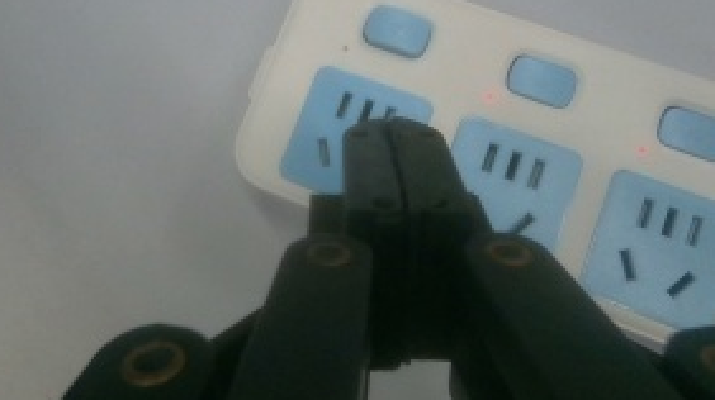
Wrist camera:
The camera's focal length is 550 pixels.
Query: If you faced the camera, which of your ears, right or left, would be nearer to the power strip?
Result: left
Query: To guide a person at the camera from the blue button at pixel [396, 31] to the power strip, do I say go left or right?
Result: right
